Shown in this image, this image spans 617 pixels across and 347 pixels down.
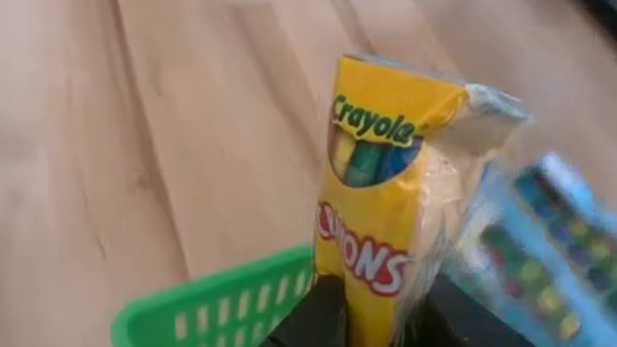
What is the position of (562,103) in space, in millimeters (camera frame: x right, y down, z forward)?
(179, -49, 351)

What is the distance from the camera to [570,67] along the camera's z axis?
384 mm

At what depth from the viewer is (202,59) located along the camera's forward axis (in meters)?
0.297

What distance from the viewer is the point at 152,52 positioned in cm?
29.0

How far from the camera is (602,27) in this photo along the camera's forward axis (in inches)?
17.08

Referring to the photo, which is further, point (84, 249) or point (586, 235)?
point (84, 249)

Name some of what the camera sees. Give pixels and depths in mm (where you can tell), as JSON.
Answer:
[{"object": "printed box", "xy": [579, 275]}, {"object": "yellow crayon packet", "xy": [381, 220], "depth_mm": 86}]

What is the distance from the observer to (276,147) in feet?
0.884

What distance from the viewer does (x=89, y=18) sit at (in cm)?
29.6

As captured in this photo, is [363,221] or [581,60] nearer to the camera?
[363,221]

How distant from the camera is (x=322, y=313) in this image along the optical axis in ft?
0.269

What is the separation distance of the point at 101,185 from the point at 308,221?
0.094 metres

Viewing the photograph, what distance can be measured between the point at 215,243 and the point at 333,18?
0.623 feet

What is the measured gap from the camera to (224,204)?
9.51 inches

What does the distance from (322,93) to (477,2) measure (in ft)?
0.612

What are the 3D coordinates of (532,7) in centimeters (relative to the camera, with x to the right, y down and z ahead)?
(18.8, -13.9, 42.4)

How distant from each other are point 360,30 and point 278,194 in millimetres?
151
